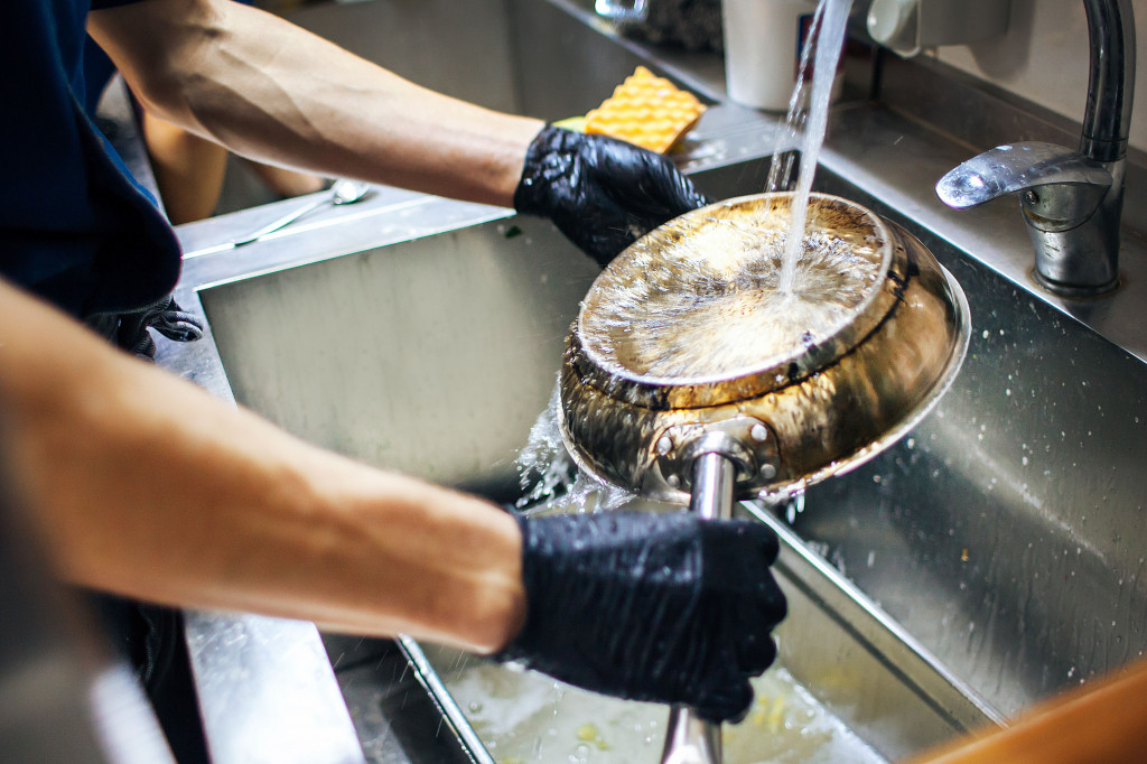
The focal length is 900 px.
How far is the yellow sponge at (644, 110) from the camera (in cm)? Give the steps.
Opposite edges: (617, 86), (692, 130)
Physical size: about 12.8 cm
Size in pixels = sqrt((692 - 617)^2 + (130 - 86)^2) = 87 px
Depth = focal length * physical size / size in pixels = 900 * 12.8 / 87 = 132.4 cm
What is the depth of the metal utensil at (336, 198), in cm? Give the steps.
Opposite edges: (233, 242), (371, 188)
Physical size: about 21.5 cm
Size in pixels = sqrt((371 - 233)^2 + (242 - 188)^2) = 148 px
Depth = focal length * physical size / size in pixels = 900 * 21.5 / 148 = 130.7 cm
